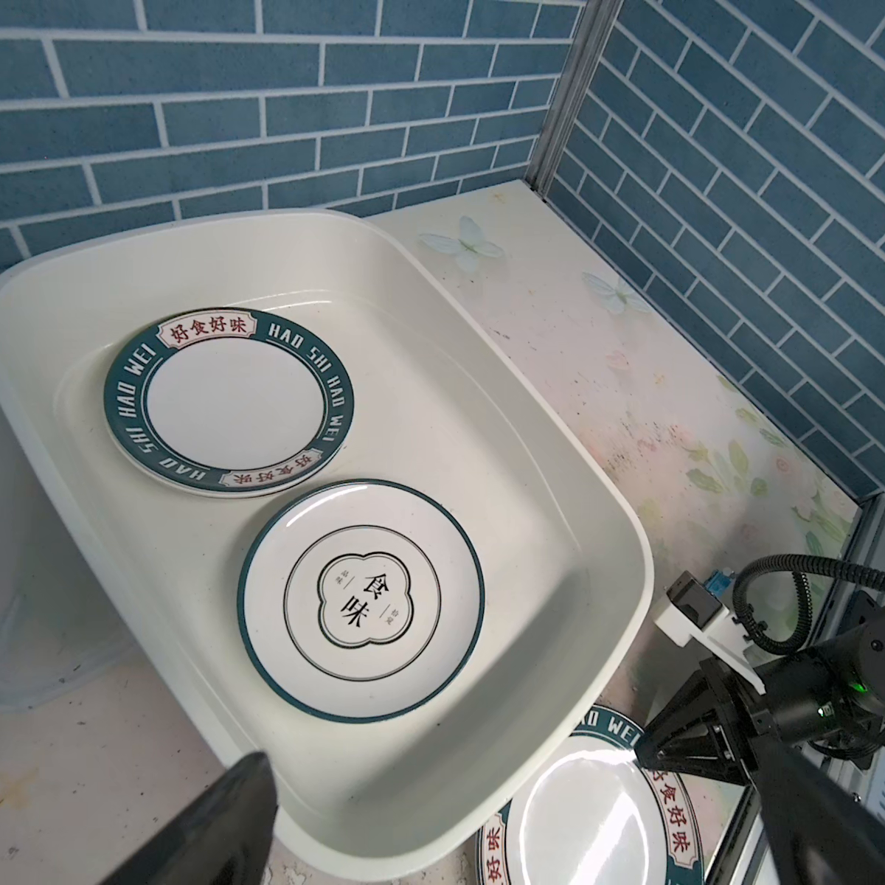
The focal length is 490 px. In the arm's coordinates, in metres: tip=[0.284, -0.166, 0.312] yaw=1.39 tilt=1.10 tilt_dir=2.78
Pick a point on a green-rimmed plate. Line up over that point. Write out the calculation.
Green-rimmed plate: pixel (227, 397)
Where the gripper would land: (361, 825)
Offset right in the picture ~ -0.156 m
Offset up in the picture ~ 0.284 m
Picture right, in the arm's axes = (cos(yaw), sin(yaw)) = (cos(1.39), sin(1.39)) = (0.180, 0.984)
Picture up, in the arm's axes = (-sin(yaw), cos(yaw)) = (-0.984, 0.180)
Move = offset right * picture right + offset up * picture up = -0.156 * (0.180, 0.984) + 0.284 * (-0.984, 0.180) = (-0.308, -0.102) m
Target = tip + move = (0.284, -0.166) + (-0.308, -0.102) = (-0.024, -0.268) m
Length of the move = sqrt((-0.308)**2 + (-0.102)**2) = 0.324 m
Lined up to begin with (within 0.02 m)? 0.324 >= 0.02, so no
